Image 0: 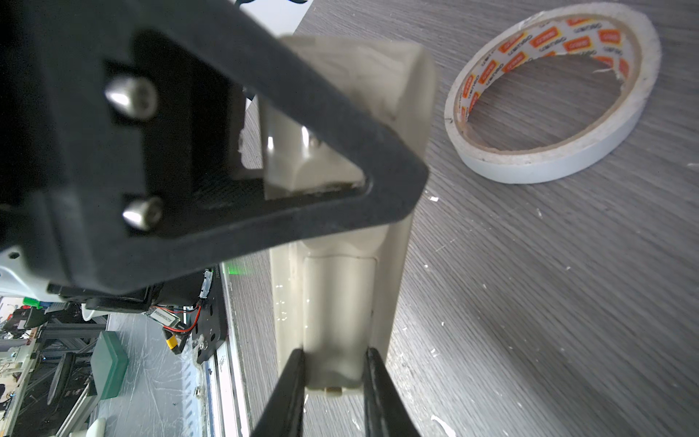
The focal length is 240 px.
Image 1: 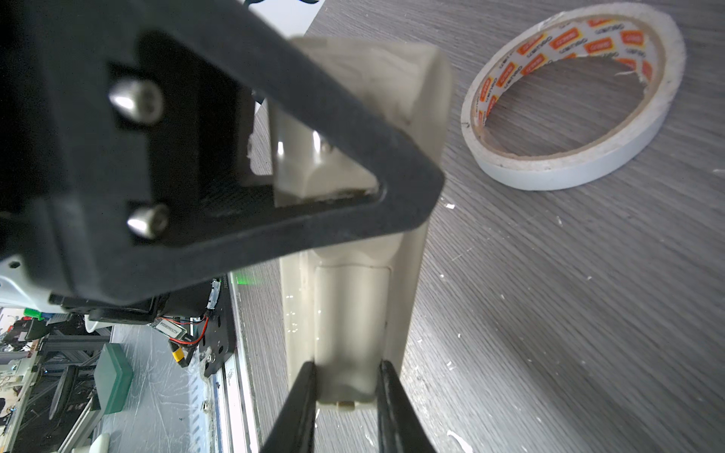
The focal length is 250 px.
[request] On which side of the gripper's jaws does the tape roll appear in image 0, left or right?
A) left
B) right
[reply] B
